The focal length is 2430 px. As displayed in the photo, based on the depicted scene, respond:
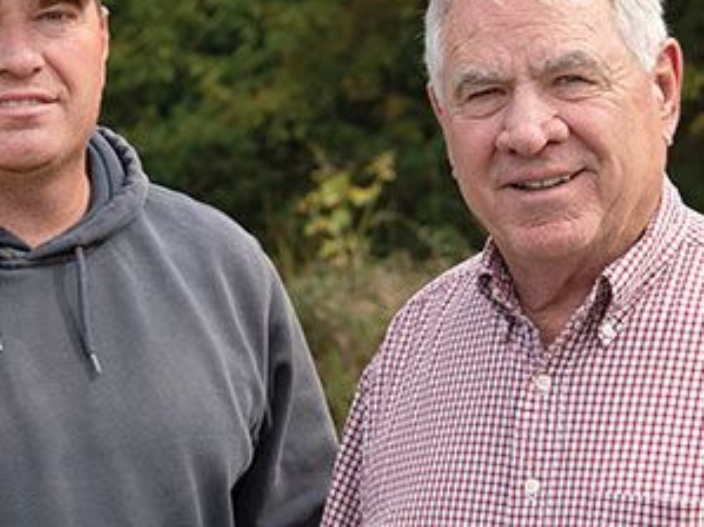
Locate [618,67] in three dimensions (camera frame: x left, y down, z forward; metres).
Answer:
(-0.33, -0.24, 3.03)

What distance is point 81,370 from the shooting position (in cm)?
344

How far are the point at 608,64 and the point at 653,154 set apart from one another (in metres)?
0.13

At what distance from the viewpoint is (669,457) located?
2948 millimetres

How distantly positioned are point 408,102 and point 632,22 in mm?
10999

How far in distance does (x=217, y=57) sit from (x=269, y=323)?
1051 centimetres

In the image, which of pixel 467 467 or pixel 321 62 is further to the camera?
pixel 321 62

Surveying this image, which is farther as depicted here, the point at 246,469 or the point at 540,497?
the point at 246,469

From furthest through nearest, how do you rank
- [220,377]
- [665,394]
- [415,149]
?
[415,149]
[220,377]
[665,394]

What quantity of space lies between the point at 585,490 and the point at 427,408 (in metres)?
0.33

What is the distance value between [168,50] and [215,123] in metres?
0.50

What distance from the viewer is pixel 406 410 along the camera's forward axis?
3289 millimetres

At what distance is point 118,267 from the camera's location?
355 cm

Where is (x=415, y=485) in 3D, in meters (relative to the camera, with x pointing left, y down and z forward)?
(-0.08, 0.29, 3.20)

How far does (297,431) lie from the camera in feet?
12.5

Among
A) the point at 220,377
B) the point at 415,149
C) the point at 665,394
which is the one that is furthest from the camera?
the point at 415,149

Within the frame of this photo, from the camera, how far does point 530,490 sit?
303cm

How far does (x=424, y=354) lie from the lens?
3326 millimetres

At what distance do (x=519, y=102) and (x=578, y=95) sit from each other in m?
0.07

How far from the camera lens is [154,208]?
372cm

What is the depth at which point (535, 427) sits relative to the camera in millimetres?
3060

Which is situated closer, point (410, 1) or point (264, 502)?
point (264, 502)

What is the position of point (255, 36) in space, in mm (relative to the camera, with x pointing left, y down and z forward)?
(556, -1309, 13990)
